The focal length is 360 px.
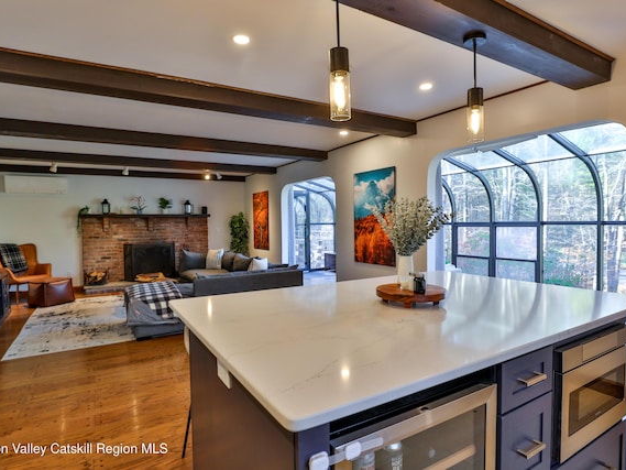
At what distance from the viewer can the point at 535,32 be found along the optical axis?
7.16ft

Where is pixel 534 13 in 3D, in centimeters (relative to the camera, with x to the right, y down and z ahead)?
(129, -129, 212)

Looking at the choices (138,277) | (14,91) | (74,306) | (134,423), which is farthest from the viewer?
(138,277)

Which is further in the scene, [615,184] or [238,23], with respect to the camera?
[615,184]

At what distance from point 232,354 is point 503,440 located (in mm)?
973

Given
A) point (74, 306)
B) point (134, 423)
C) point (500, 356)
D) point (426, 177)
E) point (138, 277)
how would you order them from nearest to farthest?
point (500, 356)
point (134, 423)
point (426, 177)
point (74, 306)
point (138, 277)

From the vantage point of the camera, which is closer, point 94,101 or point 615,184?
point 94,101

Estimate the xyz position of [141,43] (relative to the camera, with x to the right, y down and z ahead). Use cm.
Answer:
(-111, -124, 235)

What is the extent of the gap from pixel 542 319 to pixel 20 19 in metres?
3.11

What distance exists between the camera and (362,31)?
228cm

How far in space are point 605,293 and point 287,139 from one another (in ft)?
13.6

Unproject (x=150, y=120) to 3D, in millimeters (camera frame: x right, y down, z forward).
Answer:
(-1864, -1309, 4159)

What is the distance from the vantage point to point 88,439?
233 centimetres

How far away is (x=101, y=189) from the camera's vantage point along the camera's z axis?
7.75m

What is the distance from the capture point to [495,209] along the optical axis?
6578 mm

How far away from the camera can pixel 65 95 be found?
3.31 metres

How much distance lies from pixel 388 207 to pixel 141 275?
703cm

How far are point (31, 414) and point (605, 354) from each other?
359cm

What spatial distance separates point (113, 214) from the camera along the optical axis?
770 cm

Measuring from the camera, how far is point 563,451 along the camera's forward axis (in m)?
1.47

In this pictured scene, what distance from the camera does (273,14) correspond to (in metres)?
2.07

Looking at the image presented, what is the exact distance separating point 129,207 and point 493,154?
729cm

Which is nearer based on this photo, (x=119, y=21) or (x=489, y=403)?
(x=489, y=403)
